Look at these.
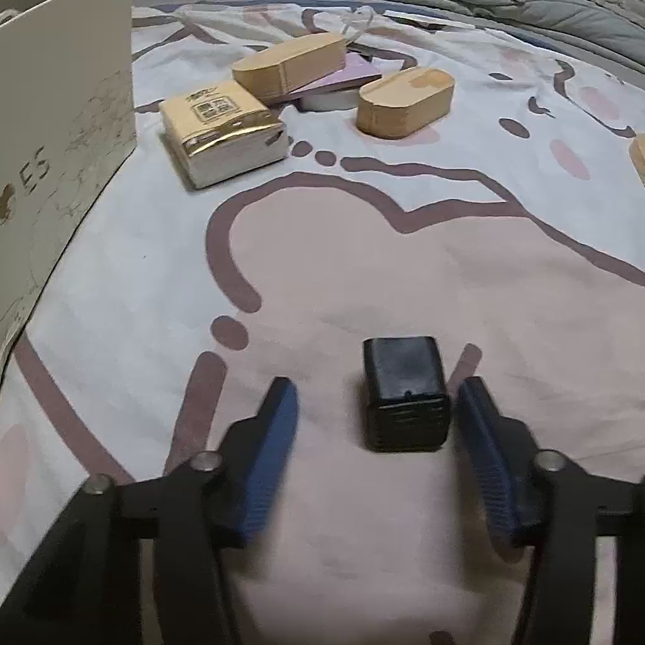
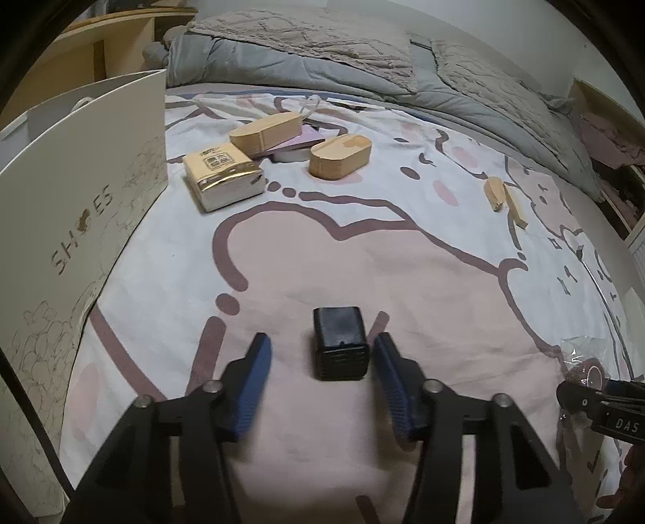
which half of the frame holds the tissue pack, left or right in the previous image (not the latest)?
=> Left
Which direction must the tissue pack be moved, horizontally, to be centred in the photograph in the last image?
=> Right
